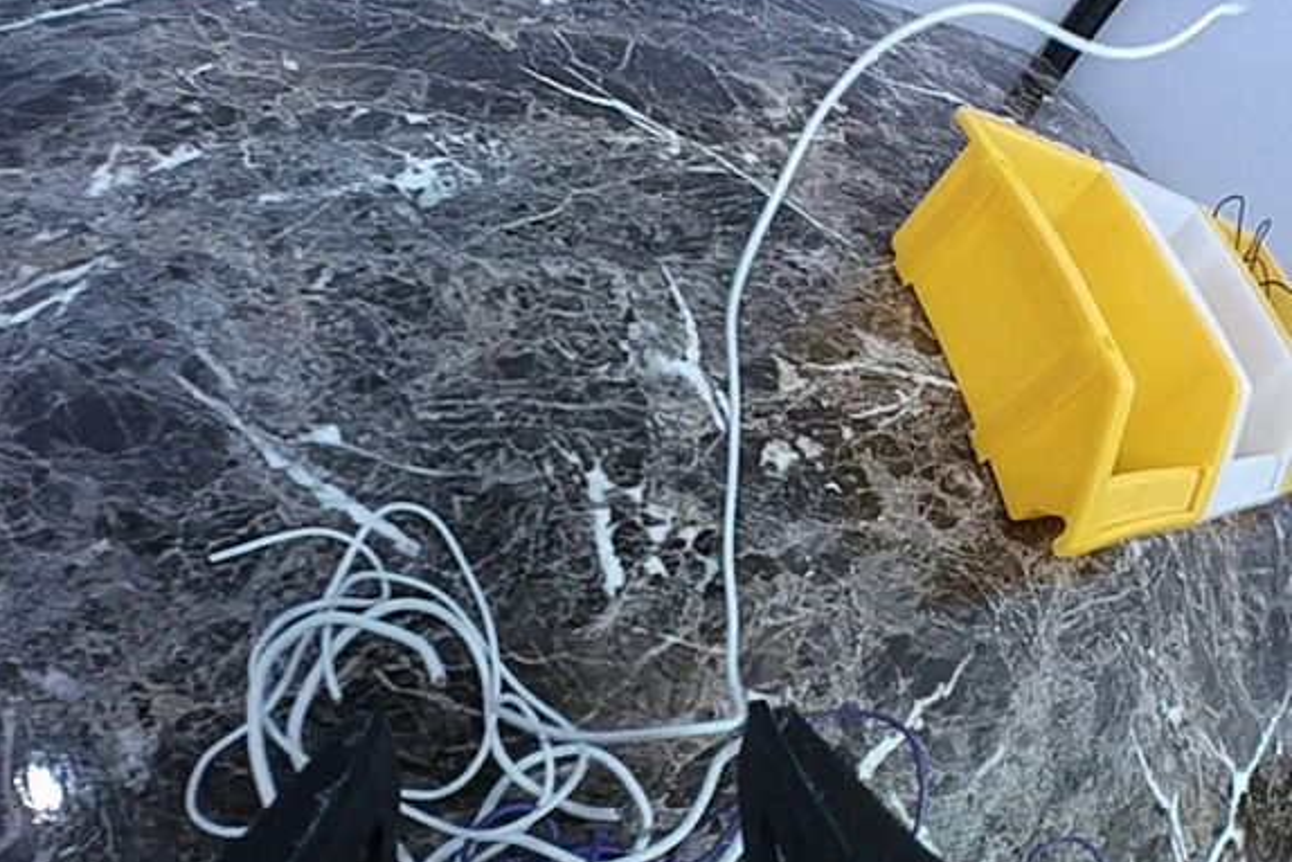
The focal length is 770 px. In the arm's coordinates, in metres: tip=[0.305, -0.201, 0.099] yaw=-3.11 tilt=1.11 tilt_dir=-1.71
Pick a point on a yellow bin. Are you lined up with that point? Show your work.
Yellow bin: pixel (1077, 343)
Spot straight below the gripper: (452, 798)
Offset right in the image ≈ 0.191 m
Offset up in the image ≈ 0.122 m
Image right, in the arm's axes = (cos(yaw), sin(yaw)) = (cos(-3.11), sin(-3.11)) = (-1.000, -0.032)
Image up, in the arm's axes = (-sin(yaw), cos(yaw)) = (0.032, -1.000)
Move = offset right · image right + offset up · image up = 0.191 · (-1.000, -0.032) + 0.122 · (0.032, -1.000) = (-0.187, -0.128) m
New position = tip + move = (0.305, -0.201) + (-0.187, -0.128) = (0.118, -0.329) m
Length of the move = √((-0.187)² + (-0.128)²) = 0.227 m
Lined up (within 0.02 m)? 0.227 ≥ 0.02, so no
